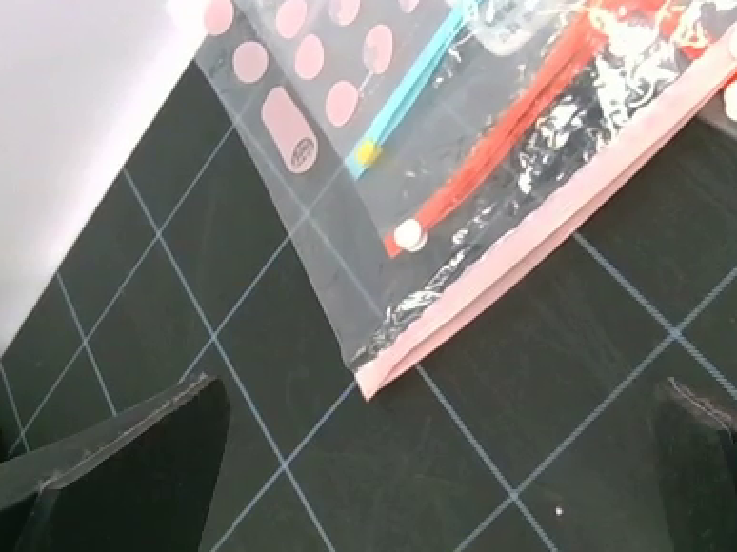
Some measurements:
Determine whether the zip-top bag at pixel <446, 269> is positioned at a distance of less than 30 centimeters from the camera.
no
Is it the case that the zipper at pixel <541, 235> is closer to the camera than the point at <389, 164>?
yes
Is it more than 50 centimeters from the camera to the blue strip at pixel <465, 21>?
no
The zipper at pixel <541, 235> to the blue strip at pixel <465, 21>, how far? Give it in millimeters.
127
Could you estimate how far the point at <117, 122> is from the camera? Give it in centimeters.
60.4
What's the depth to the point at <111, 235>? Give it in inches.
23.5
